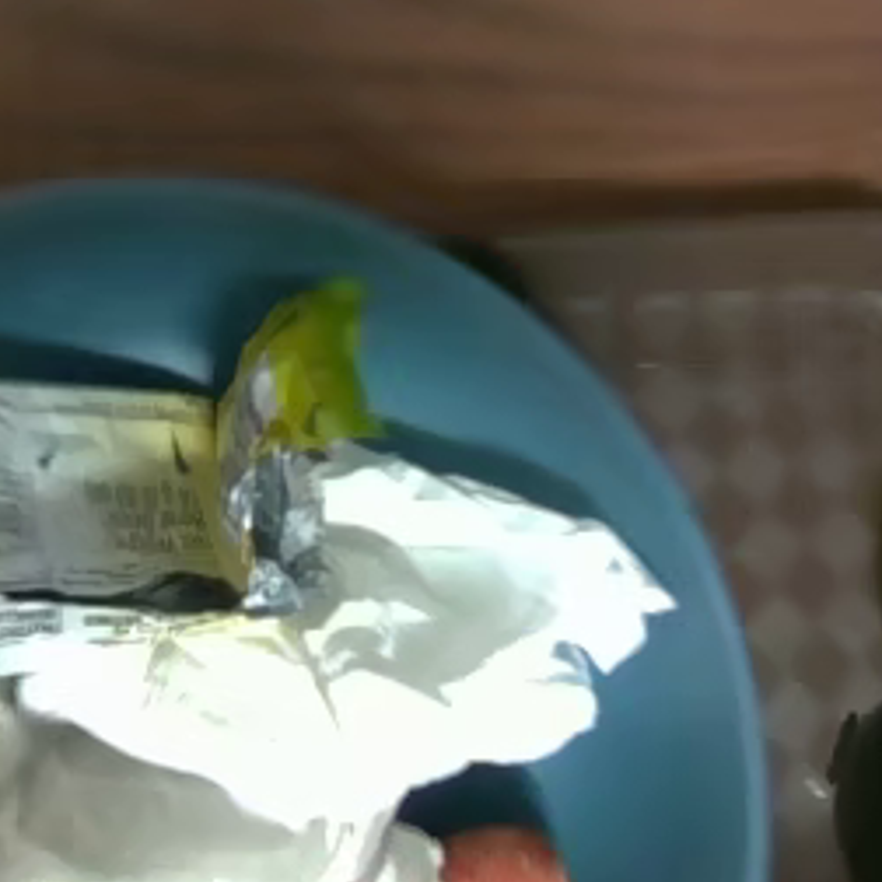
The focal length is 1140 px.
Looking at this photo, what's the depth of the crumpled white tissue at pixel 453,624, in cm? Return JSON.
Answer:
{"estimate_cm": 19.7}
